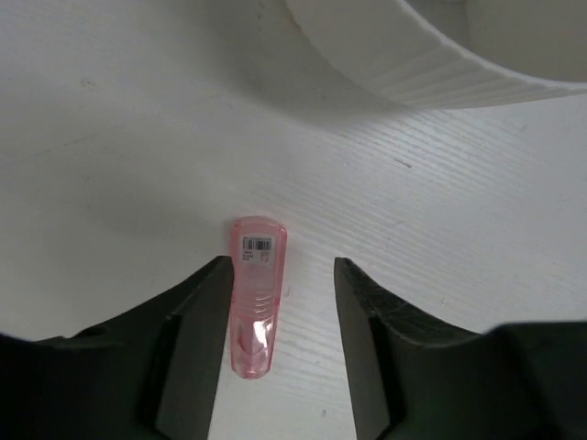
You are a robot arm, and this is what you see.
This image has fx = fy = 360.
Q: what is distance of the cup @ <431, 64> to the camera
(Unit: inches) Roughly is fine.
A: 4 inches.
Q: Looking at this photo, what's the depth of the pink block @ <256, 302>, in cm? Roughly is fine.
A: 18 centimeters.
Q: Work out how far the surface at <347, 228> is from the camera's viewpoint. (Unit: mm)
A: 186 millimeters.
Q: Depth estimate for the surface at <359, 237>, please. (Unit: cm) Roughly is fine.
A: 19 centimeters.
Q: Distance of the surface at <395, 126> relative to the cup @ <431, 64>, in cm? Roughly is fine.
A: 9 centimeters.
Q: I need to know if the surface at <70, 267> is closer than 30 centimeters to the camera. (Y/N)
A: Y.
